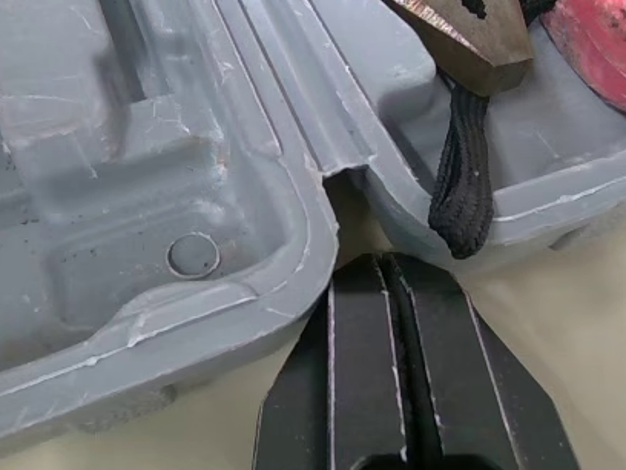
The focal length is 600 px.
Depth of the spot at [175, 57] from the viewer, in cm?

The camera is 10.1 centimeters from the spot at [175, 57].

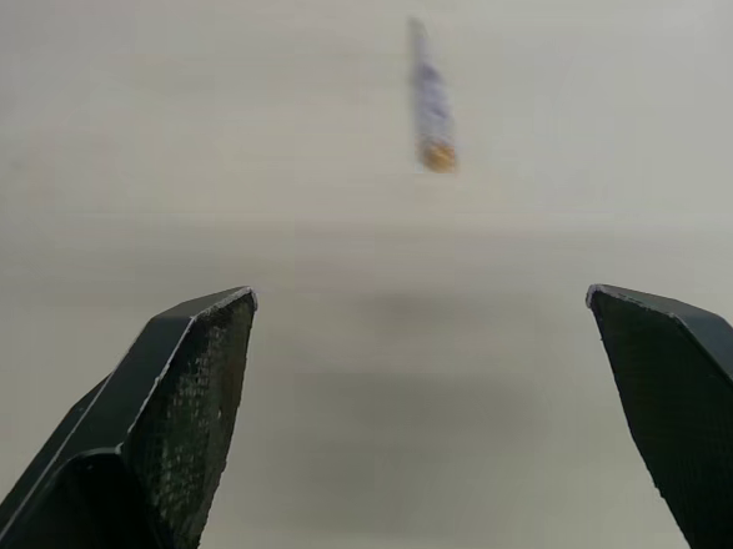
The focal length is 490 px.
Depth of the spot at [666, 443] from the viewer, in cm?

The camera is 7.4 centimeters from the spot at [666, 443].

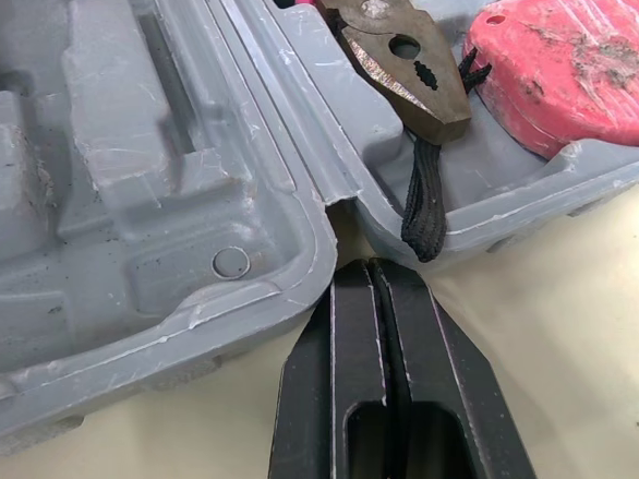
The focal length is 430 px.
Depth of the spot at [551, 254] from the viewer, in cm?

The camera is 10.5 centimeters from the spot at [551, 254].

